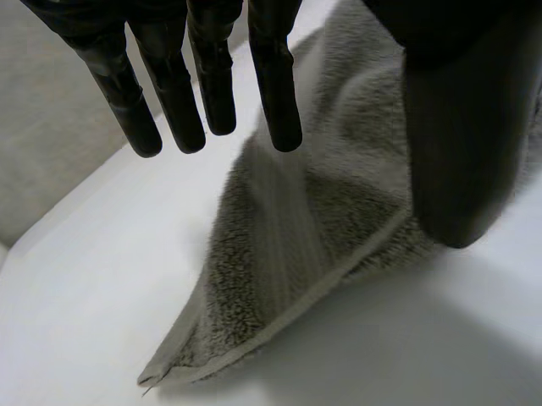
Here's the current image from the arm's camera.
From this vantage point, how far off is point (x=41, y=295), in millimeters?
Approximately 334 mm.
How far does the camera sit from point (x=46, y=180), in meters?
Approximately 0.596 m.
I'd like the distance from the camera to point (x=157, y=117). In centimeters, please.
Approximately 63.6 cm.
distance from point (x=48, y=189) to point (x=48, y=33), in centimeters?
Approximately 26.2 cm.
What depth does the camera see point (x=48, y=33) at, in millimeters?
Approximately 536 mm.
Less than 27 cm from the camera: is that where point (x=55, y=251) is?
No.
